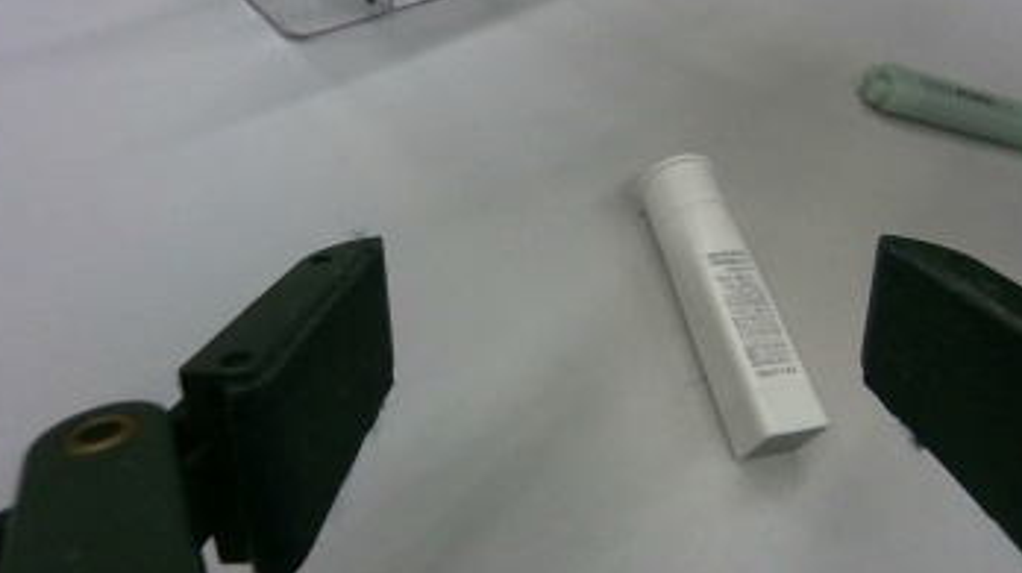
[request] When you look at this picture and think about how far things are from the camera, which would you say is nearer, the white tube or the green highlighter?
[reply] white tube
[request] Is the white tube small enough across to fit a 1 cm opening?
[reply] no
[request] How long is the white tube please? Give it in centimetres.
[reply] 8.9
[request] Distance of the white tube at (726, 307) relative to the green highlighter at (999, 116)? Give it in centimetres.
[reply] 19.9
